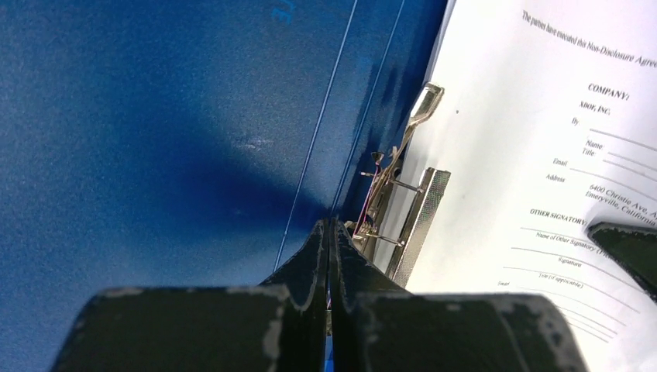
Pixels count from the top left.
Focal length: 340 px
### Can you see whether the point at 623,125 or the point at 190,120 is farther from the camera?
The point at 623,125

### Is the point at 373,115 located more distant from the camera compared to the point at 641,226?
No

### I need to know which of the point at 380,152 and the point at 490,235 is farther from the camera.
The point at 490,235

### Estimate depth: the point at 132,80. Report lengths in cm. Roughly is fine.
About 11 cm

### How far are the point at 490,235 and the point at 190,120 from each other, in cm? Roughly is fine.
About 16 cm

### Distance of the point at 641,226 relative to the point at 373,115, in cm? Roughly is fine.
About 17 cm

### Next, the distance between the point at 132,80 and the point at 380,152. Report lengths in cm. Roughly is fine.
About 10 cm

